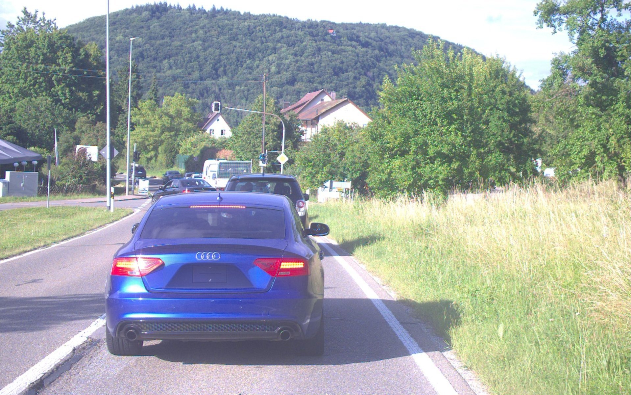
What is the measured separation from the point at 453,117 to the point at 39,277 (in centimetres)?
2676

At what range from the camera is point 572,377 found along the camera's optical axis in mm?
7552

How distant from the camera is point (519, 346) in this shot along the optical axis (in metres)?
9.41

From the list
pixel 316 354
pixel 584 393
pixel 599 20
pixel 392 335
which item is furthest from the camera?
pixel 599 20

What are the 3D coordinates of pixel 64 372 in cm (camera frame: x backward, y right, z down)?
(-888, -197, 137)

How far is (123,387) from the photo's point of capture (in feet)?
27.3

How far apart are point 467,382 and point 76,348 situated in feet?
11.8

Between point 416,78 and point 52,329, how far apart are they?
32.5 m

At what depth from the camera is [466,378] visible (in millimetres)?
8772

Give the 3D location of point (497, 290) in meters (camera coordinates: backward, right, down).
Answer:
(-13.03, 2.11, 1.07)

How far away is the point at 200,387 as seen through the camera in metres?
8.24

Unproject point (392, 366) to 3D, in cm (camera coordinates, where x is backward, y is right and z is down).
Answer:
(-931, 63, 138)

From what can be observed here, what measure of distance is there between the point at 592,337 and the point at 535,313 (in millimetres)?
2327

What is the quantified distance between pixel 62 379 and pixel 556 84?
98.3 ft

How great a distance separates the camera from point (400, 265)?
17680 mm

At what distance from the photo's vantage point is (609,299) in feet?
34.5

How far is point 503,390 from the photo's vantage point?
790cm

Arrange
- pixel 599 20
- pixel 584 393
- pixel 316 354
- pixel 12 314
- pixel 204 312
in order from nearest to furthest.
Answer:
pixel 584 393 → pixel 204 312 → pixel 316 354 → pixel 12 314 → pixel 599 20

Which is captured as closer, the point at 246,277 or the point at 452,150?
the point at 246,277

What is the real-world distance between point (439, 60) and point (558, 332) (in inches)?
1347

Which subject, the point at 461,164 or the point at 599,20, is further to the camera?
the point at 461,164

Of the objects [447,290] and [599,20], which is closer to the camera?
[447,290]

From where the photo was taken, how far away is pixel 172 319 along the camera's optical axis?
333 inches
